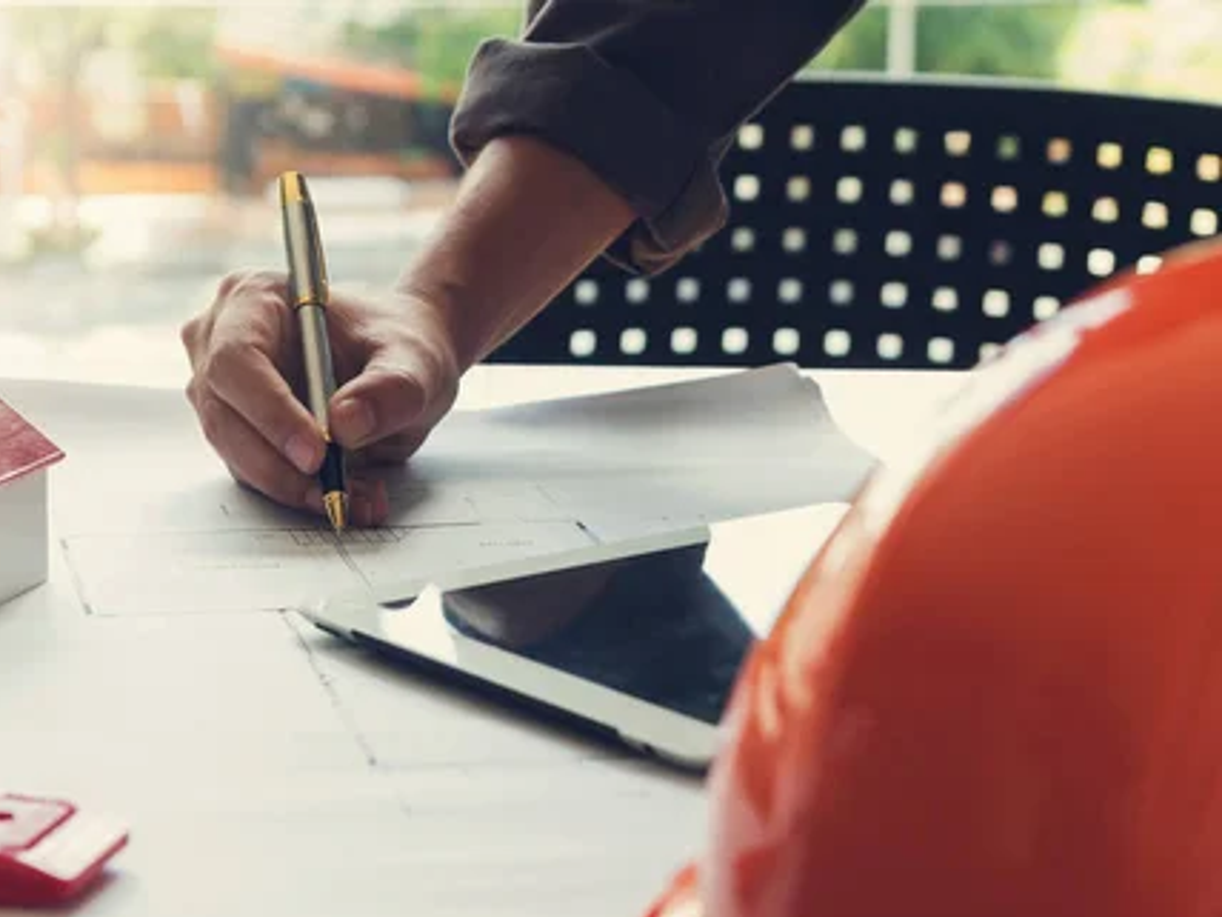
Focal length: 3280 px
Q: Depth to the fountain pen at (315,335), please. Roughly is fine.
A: About 1.3 m from the camera.
